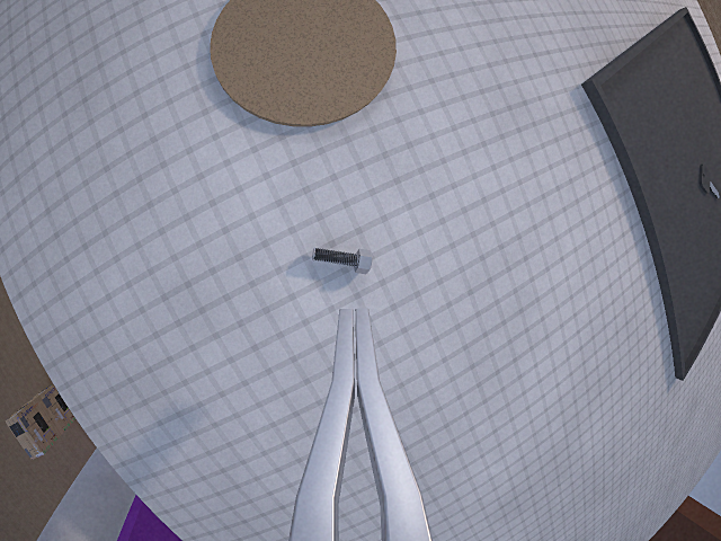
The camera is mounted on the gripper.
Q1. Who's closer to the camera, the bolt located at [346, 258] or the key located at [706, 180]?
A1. bolt

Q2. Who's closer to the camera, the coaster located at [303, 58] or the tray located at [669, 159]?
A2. coaster

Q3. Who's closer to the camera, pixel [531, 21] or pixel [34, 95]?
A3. pixel [34, 95]

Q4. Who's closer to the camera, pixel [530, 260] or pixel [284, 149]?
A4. pixel [284, 149]

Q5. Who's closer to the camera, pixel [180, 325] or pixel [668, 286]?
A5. pixel [180, 325]

